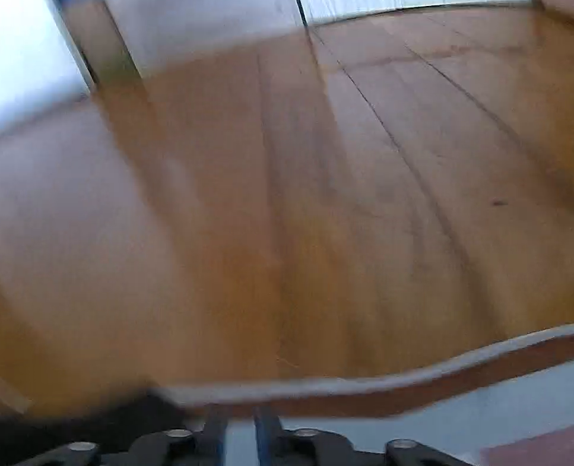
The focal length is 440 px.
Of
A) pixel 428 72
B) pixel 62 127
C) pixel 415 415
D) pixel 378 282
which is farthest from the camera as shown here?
pixel 62 127

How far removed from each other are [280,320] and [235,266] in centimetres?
7.6

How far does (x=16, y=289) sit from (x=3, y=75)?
1102 millimetres

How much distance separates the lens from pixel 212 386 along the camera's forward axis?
0.266 m

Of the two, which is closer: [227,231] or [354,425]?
[354,425]

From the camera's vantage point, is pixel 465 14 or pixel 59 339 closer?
pixel 59 339

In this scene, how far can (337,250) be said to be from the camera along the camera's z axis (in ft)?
1.136

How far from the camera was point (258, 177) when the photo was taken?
0.466m

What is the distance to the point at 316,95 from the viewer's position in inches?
24.66

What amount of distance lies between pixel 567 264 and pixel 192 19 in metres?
1.044

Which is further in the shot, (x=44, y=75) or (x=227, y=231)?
(x=44, y=75)

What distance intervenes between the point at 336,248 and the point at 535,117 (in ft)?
1.080

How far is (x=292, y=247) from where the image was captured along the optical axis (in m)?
0.361

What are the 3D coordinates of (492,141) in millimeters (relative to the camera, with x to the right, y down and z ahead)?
(220, -105, 433)

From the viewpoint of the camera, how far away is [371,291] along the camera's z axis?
0.997 ft

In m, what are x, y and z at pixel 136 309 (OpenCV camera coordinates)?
(-0.122, 0.061, 0.344)

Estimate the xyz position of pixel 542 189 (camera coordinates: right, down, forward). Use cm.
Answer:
(23.1, -5.0, 35.5)

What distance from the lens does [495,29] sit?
805 mm

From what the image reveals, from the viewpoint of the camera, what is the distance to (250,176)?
0.473 metres

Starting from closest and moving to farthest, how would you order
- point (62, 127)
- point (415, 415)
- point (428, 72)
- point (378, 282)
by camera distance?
point (415, 415)
point (378, 282)
point (428, 72)
point (62, 127)

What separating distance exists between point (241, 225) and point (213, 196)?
70 millimetres

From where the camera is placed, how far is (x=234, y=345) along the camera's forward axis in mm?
291

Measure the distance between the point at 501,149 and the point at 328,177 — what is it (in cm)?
18.5
